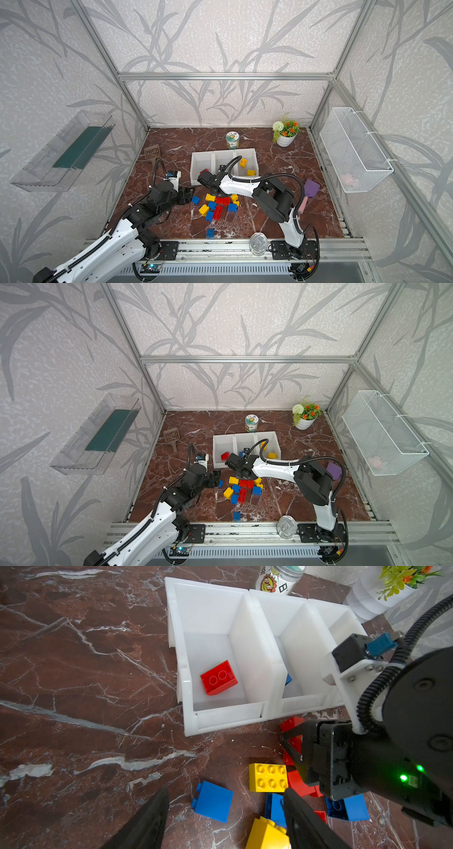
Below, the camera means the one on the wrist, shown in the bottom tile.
| remaining TCP advance to the red lego at pixel (218,677) (metres) | 0.17 |
| the lone blue brick at pixel (213,801) L/R of the fingertips | left |
| sensor-to-lone blue brick at pixel (213,801) distance (metres) | 0.18 |
| the red lego at pixel (218,677) up/down offset (gripper frame) (metres) | 0.02 up |
| Wrist camera up/down from the gripper axis toward the lone blue brick at pixel (213,801) | down |
